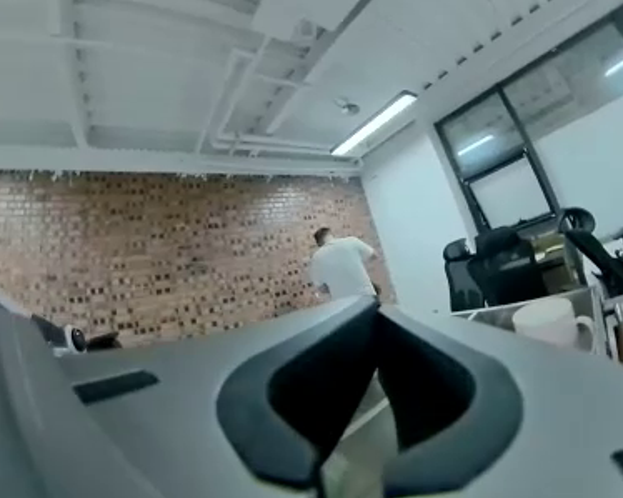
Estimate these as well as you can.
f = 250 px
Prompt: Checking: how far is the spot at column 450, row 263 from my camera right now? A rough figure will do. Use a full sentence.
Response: From the lens, the spot at column 450, row 263 is about 1.9 m away.

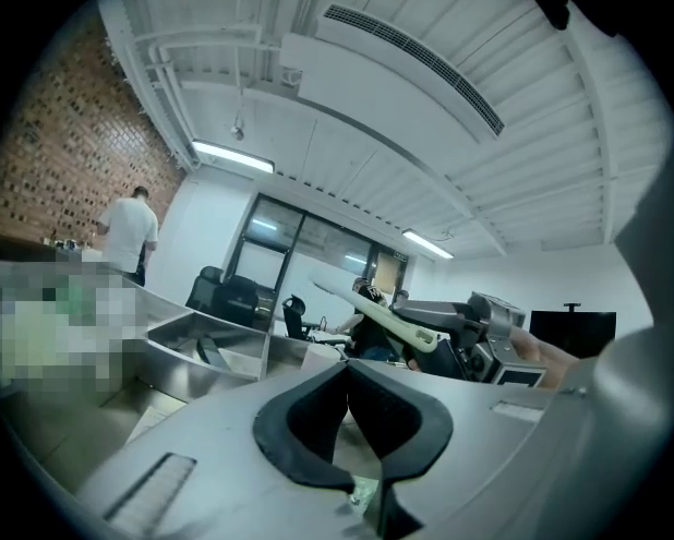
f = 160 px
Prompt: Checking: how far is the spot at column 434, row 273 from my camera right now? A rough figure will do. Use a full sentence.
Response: From the lens, the spot at column 434, row 273 is about 3.6 m away.

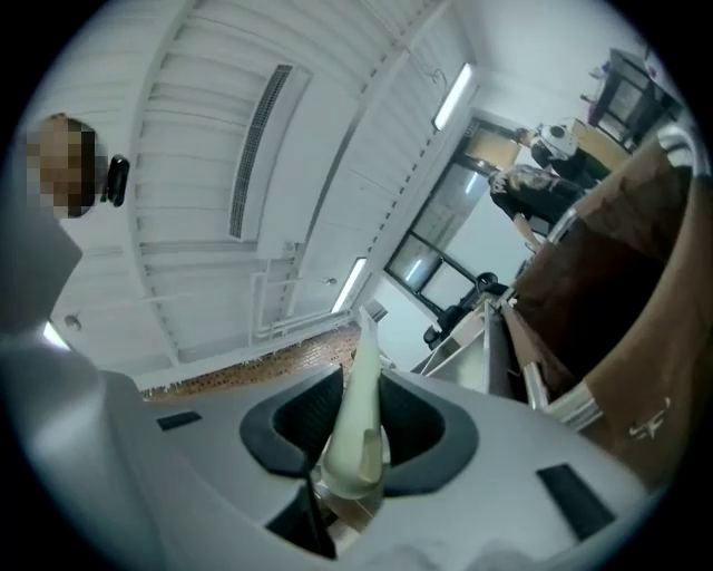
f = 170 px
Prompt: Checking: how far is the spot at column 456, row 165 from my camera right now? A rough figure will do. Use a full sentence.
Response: From the lens, the spot at column 456, row 165 is about 2.3 m away.

